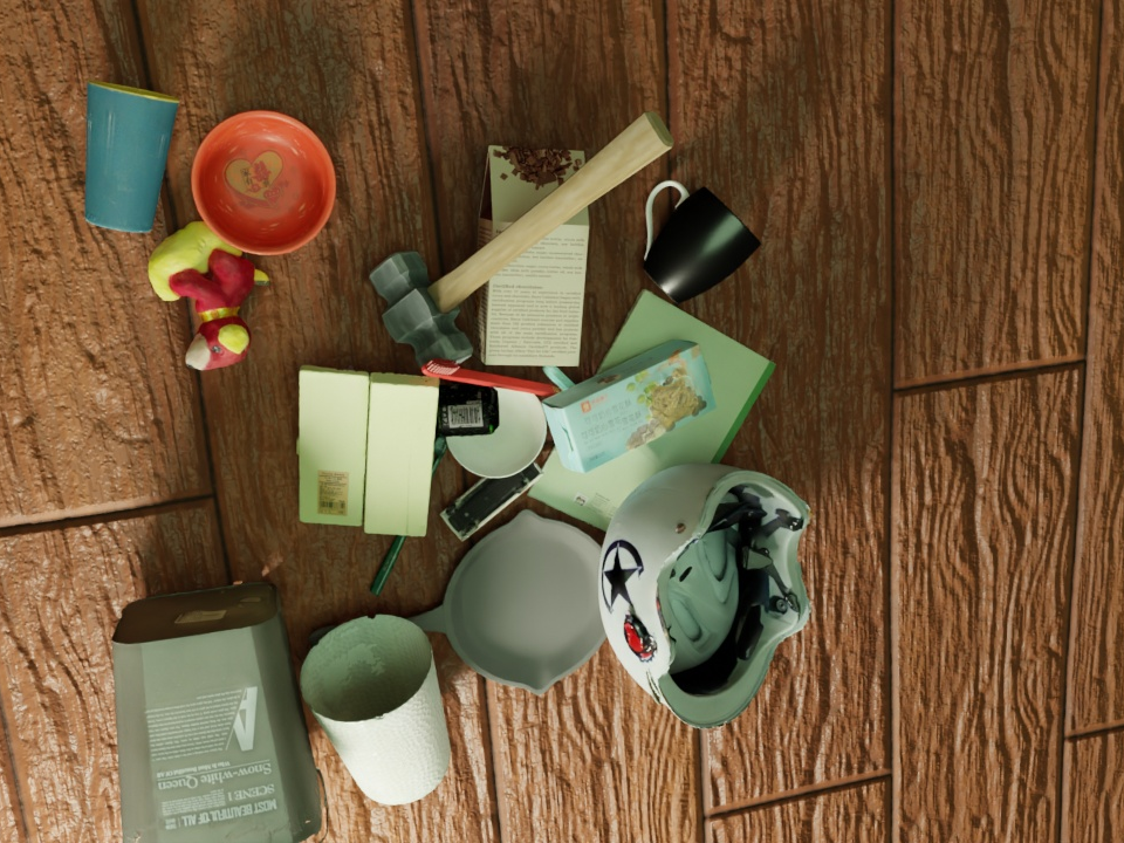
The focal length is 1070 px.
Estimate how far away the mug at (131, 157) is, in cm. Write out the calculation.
Opposite edges: (135, 88), (109, 229)
True size ≈ 12.9 cm
Apparent size = √((135 - 109)² + (229 - 88)²) = 143 px
Distance = focal length · true size / apparent size = 1070 · 12.9 / 143 = 96.5 cm
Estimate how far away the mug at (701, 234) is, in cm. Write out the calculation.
Opposite edges: (651, 191), (731, 274)
True size ≈ 11.7 cm
Apparent size = √((731 - 651)² + (274 - 191)²) = 115 px
Distance = focal length · true size / apparent size = 1070 · 11.7 / 115 = 108.9 cm
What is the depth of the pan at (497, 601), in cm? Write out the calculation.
Opposite edges: (589, 535), (474, 671)
True size ≈ 19.2 cm
Apparent size = √((589 - 474)² + (671 - 535)²) = 178 px
Distance = focal length · true size / apparent size = 1070 · 19.2 / 178 = 115.4 cm
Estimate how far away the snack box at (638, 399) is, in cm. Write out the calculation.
Opposite edges: (552, 439), (707, 368)
True size ≈ 17.4 cm
Apparent size = √((707 - 552)² + (439 - 368)²) = 170 px
Distance = focal length · true size / apparent size = 1070 · 17.4 / 170 = 109.5 cm
